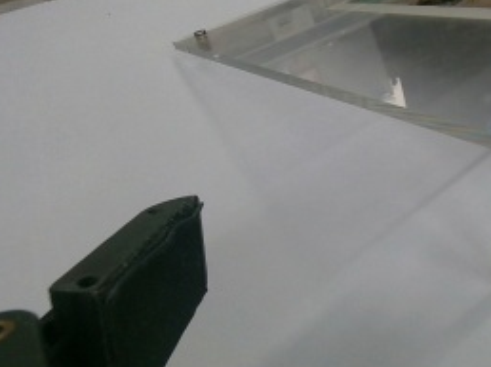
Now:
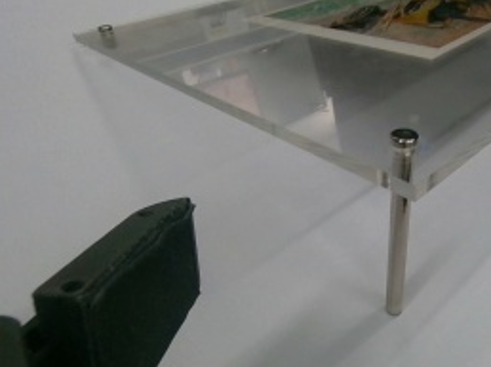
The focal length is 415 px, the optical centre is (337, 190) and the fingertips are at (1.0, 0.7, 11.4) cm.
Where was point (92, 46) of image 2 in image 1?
[190, 51]
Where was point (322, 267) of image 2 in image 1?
[433, 247]
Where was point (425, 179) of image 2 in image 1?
out of view
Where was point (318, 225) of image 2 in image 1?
[424, 206]
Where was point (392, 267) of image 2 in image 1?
out of view
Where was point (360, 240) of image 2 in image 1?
[469, 218]
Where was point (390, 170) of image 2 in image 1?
out of view
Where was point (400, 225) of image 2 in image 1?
out of view
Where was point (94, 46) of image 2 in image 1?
[192, 51]
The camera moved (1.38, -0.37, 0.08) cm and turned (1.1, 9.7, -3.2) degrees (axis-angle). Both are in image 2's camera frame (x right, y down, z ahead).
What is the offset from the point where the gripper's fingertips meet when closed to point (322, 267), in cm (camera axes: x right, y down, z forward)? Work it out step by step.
In image 1: (433, 247)
Lens distortion: small
Without the rotation = (433, 247) rotated by (-1.1, -9.7, 3.2) degrees = (358, 257)
Disparity in x = 358 - 322 = 36 px
Pixels from centre = 358 - 337 = 21 px
Depth = (focal length * move right - pixels from centre * move ahead) / disparity = (415 * 1.38 - 21 * 0.08) / 36 = (572.7 - 1.68) / 36 = 571.02 / 36 = 15.9 cm
Right of the camera = (x - centre x) * depth / focal length = (322 - 337) * 15.9 / 415 = -0.6 cm
Down from the camera = (y - centre y) * depth / focal length = (267 - 190) * 15.9 / 415 = 3.0 cm
From the fingertips = (right, down, depth) - fingertips = (-0.6, 3.0, 15.9) - (1.0, 0.7, 11.4) = (-1.6, 2.3, 4.5) cm
Is that point where the fingertips would close? no
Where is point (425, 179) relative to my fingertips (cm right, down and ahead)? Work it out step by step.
In image 1: out of view, so can't triangulate
Depth ~ 9.9 cm
Right of the camera = (x - centre x) * depth / focal length = (425 - 337) * 9.9 / 415 = 2.1 cm
Down from the camera = (y - centre y) * depth / focal length = (179 - 190) * 9.9 / 415 = -0.3 cm
From the fingertips = (right, down, depth) - fingertips = (2.1, -0.3, 9.9) - (1.0, 0.7, 11.4) = (1.1, -1.0, -1.5) cm
Is that point where the fingertips would close? maybe
